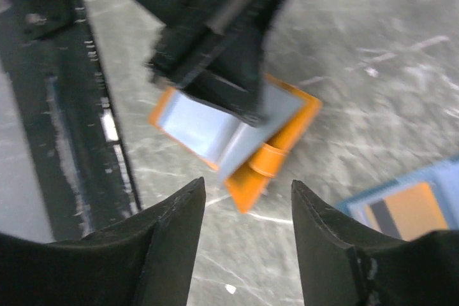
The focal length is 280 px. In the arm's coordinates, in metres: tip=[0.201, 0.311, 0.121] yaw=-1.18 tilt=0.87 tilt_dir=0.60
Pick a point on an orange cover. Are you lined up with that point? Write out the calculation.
Orange cover: at (245, 184)
Going straight down, the gripper lands at: (268, 175)
Offset right in the picture ≈ -0.021 m
Offset up in the picture ≈ -0.008 m
Picture right, in the arm's axes = (cos(yaw), sin(yaw)) = (cos(-1.18), sin(-1.18)) = (0.381, -0.925)
Picture up, in the arm's axes = (-sin(yaw), cos(yaw)) = (0.925, 0.381)
Move = offset right * picture right + offset up * picture up = -0.021 * (0.381, -0.925) + (-0.008) * (0.925, 0.381) = (-0.015, 0.016) m
Target = tip + move = (0.201, 0.311) + (-0.015, 0.016) = (0.186, 0.327) m
Distance to move = sqrt((-0.015)^2 + 0.016^2) = 0.022 m
Lined up (within 0.02 m)? 0.022 >= 0.02, so no
